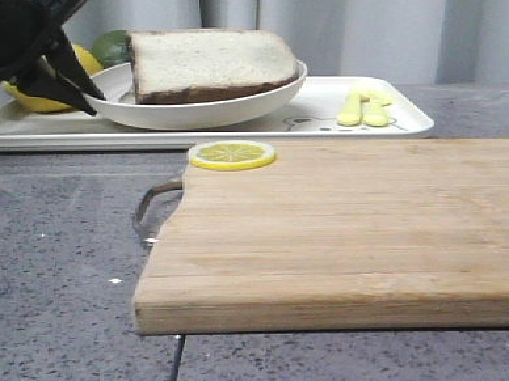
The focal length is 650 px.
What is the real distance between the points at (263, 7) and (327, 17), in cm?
9.5
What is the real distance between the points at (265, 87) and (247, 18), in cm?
27.9
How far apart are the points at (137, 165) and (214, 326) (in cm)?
27.4
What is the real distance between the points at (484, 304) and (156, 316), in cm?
13.0
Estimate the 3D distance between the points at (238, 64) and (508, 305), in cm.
36.0
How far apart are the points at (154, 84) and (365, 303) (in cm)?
32.5
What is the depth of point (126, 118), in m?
0.50
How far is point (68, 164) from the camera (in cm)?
49.4
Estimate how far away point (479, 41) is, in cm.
86.9
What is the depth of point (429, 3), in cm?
77.4
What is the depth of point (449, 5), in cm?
79.6
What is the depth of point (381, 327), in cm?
25.9
